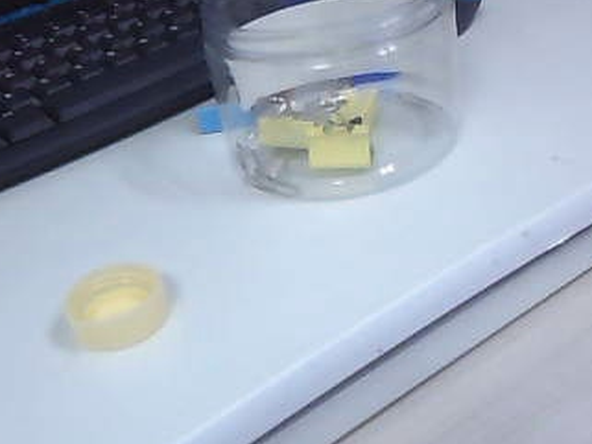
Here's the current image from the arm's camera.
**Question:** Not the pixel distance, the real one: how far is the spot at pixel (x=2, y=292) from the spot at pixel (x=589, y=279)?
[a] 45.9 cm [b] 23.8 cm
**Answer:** [b] 23.8 cm

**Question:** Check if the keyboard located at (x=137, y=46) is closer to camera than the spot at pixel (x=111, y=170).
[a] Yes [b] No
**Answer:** [b] No

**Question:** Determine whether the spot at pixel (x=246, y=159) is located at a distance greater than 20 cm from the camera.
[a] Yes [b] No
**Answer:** [a] Yes

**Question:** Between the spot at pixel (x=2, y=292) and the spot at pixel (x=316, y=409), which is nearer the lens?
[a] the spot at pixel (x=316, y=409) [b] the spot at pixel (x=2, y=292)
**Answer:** [a] the spot at pixel (x=316, y=409)

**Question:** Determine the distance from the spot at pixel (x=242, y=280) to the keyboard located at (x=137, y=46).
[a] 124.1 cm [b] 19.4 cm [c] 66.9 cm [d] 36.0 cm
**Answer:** [b] 19.4 cm

